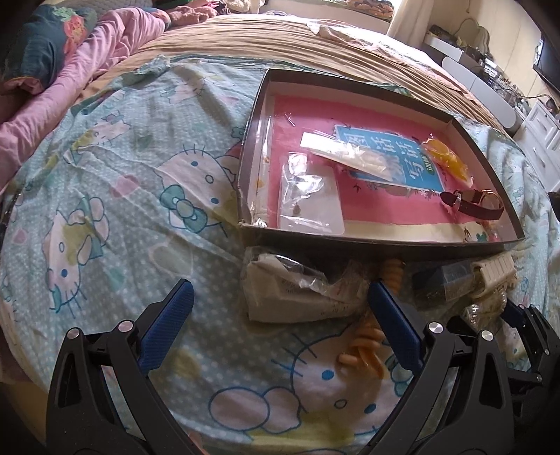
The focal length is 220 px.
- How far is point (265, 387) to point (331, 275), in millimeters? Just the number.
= 70
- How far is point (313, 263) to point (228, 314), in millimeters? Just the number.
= 54
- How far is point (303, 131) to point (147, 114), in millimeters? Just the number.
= 208
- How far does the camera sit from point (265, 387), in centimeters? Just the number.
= 8.9
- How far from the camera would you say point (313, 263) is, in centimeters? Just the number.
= 10.8
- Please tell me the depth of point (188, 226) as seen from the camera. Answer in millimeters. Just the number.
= 136
